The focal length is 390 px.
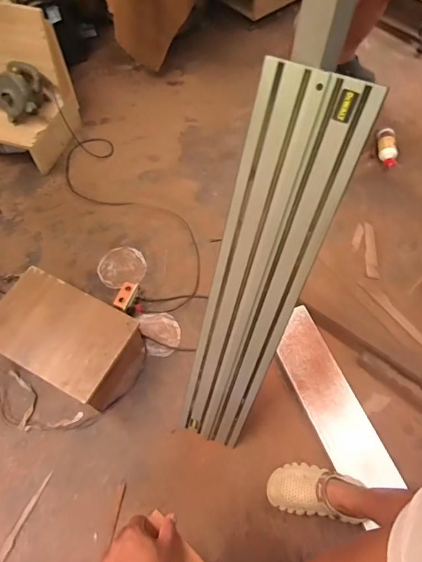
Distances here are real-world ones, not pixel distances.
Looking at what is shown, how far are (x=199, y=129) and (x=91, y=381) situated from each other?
4.295 feet

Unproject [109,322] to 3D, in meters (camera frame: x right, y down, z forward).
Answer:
(-0.294, 0.119, 1.123)

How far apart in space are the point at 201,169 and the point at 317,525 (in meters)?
1.37

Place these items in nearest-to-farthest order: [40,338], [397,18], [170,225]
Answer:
1. [40,338]
2. [170,225]
3. [397,18]

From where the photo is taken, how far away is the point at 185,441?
1.17 metres

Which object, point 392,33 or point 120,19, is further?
point 392,33

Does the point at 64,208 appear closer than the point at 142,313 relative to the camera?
No

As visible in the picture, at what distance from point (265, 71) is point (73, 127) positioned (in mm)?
1359

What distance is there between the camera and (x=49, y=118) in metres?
1.58

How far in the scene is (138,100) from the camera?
1.89m

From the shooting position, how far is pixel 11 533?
3.419 feet

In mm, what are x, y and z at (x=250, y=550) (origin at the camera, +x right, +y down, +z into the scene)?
(106, 723, 1042)

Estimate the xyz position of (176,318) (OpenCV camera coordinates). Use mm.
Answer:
(-121, 133, 1363)

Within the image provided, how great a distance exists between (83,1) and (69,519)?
2284mm

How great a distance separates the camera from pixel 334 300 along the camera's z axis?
1.37 metres

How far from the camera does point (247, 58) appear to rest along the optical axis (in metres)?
2.25

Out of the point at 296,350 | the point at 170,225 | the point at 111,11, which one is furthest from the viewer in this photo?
the point at 111,11

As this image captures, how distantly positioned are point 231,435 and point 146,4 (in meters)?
1.71

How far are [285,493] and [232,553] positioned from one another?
218mm

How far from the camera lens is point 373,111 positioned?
1.830 feet

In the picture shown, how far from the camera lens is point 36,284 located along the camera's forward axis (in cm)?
113.5

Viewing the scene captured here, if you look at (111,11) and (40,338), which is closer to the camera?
(40,338)

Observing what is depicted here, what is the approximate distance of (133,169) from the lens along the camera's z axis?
5.459ft
